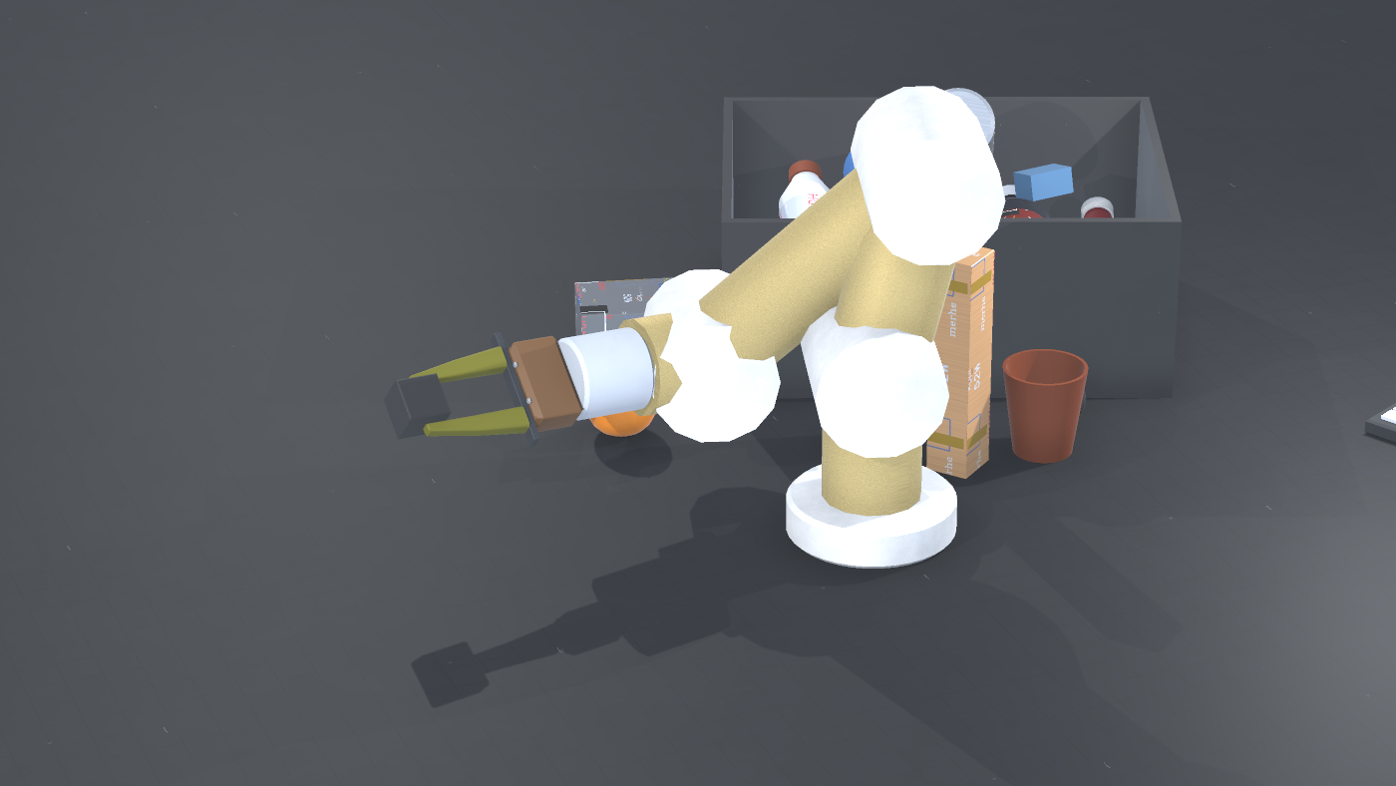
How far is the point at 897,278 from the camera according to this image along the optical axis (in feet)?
9.756

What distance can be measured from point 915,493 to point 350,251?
0.797 metres

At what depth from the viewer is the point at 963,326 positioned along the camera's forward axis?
10.296 feet

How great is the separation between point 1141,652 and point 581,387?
1.666ft

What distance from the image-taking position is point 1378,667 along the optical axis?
2904 mm

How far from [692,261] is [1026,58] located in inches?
25.91

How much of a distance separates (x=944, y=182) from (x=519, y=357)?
0.395 meters

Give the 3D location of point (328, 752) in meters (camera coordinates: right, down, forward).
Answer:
(-0.276, 0.268, 2.801)

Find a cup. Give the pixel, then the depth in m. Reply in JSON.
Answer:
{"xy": [1044, 402], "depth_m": 3.189}

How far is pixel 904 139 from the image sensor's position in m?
2.922

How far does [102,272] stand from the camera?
11.821 ft

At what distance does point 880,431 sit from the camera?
3.010 metres

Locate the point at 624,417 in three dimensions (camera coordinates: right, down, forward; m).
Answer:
(-0.063, 0.021, 3.244)

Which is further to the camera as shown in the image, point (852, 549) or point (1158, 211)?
point (1158, 211)

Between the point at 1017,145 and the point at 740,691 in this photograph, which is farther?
the point at 1017,145

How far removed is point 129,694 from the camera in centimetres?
288.0

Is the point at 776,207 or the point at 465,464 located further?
the point at 776,207

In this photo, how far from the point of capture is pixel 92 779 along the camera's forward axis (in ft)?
9.085

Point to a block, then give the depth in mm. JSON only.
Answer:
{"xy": [1043, 182], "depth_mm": 3427}
